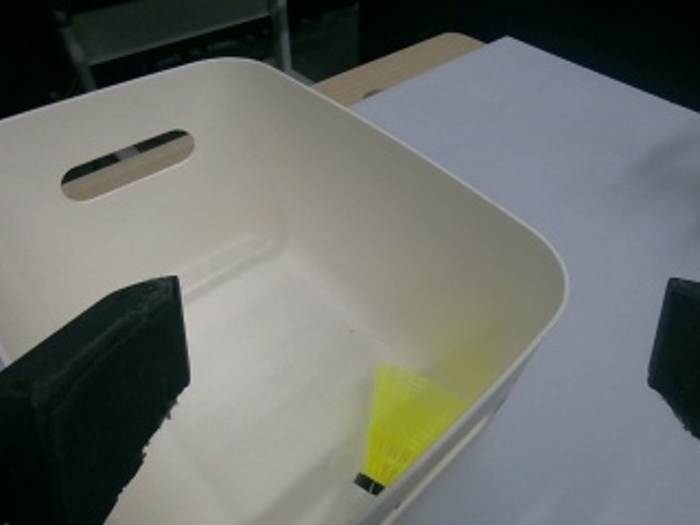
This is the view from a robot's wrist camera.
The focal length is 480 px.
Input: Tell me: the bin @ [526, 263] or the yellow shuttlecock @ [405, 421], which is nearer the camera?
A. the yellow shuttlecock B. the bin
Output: B.
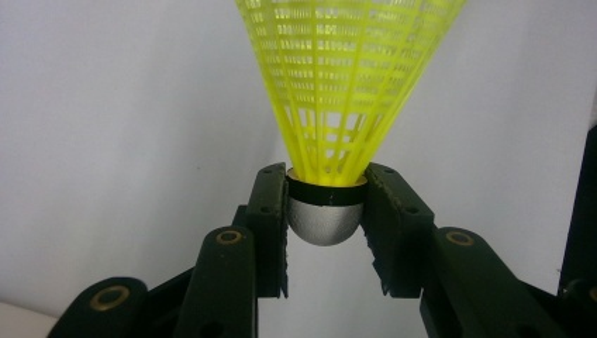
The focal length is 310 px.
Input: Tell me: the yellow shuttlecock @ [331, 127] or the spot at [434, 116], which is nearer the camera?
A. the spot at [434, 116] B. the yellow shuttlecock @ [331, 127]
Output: B.
